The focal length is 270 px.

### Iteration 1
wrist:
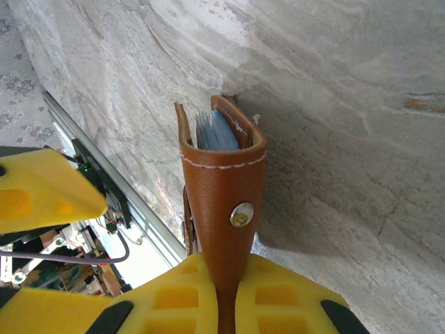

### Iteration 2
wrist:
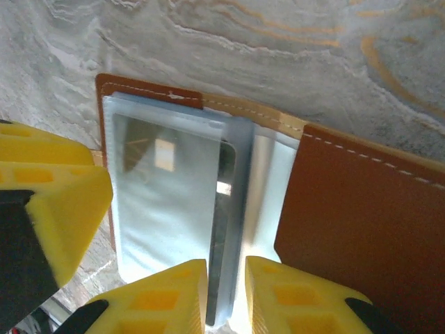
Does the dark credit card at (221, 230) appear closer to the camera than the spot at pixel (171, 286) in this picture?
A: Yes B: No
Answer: B
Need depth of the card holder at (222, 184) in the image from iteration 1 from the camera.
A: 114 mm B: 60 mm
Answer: B
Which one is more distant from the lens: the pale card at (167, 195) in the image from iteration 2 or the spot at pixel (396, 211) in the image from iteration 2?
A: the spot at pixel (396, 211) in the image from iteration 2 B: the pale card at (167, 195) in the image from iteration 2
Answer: B
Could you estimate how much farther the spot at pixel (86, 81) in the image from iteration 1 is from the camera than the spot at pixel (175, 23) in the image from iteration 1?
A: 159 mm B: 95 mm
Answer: A
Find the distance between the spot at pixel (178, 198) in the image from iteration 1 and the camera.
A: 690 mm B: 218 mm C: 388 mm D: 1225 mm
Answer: B
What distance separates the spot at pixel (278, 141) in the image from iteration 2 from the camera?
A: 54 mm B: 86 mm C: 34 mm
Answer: B
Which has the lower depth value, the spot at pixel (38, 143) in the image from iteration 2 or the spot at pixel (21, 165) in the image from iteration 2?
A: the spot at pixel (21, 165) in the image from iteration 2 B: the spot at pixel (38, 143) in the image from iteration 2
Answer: A
